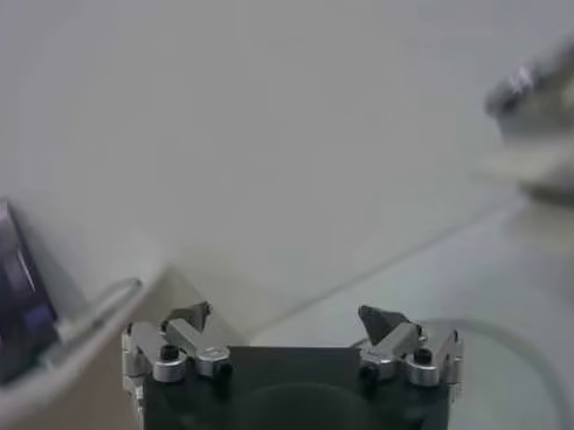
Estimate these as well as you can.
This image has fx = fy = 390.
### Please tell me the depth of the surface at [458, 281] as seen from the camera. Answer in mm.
The camera is 530 mm from the surface at [458, 281].

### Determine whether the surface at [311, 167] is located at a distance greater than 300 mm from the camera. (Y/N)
Y

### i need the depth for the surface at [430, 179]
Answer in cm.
Maybe 65.1 cm.

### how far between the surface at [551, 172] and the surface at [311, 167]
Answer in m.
About 0.437 m apart.

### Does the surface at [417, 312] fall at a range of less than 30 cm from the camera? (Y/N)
N

